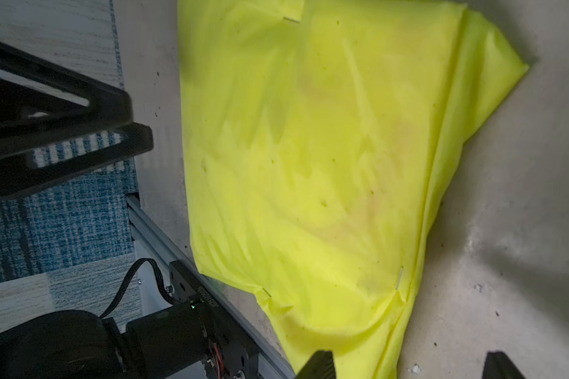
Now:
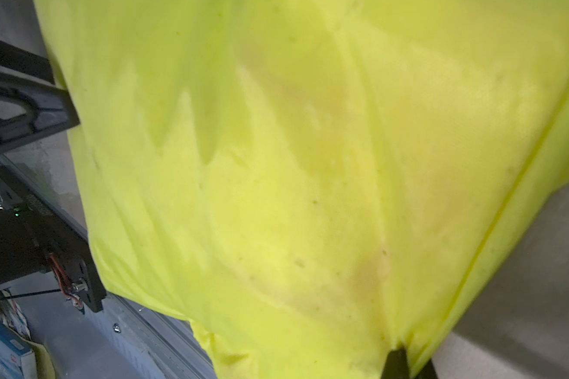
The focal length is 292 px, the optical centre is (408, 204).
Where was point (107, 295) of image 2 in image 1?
out of view
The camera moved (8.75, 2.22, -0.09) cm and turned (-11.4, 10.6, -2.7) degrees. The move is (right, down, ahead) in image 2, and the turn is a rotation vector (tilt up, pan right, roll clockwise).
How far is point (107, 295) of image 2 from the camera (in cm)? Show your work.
Match in image 1: out of view, so can't triangulate
Estimated depth ≈ 28.1 cm
